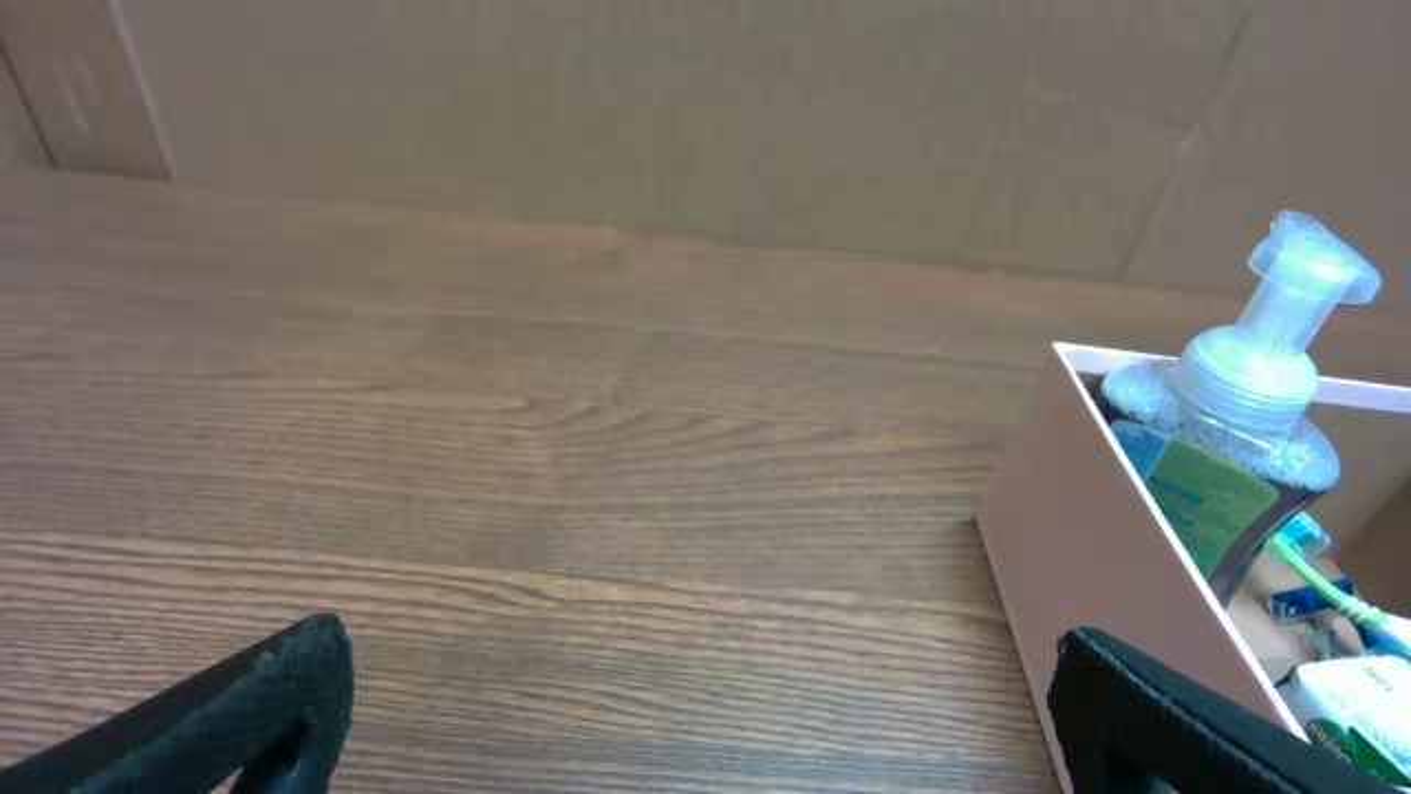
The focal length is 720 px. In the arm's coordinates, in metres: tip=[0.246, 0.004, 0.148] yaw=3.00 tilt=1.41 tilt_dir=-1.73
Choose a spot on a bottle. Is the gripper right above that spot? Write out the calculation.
Bottle: at (1246, 409)
Spot straight below the gripper: below the picture
Gap right in the picture ≈ 0.194 m
Gap up in the picture ≈ 0.144 m
Picture right, in the arm's axes = (cos(yaw), sin(yaw)) = (cos(3.00), sin(3.00)) = (-0.990, 0.141)
Picture up, in the arm's axes = (-sin(yaw), cos(yaw)) = (-0.141, -0.990)
Move = gap right · picture right + gap up · picture up = 0.194 · (-0.990, 0.141) + 0.144 · (-0.141, -0.990) = (-0.212, -0.115) m
Goal = tip + move = (0.246, 0.004) + (-0.212, -0.115) = (0.034, -0.111) m
Length of the move = √((-0.212)² + (-0.115)²) = 0.241 m
Lined up (within 0.02 m)? 0.241 ≥ 0.02, so no
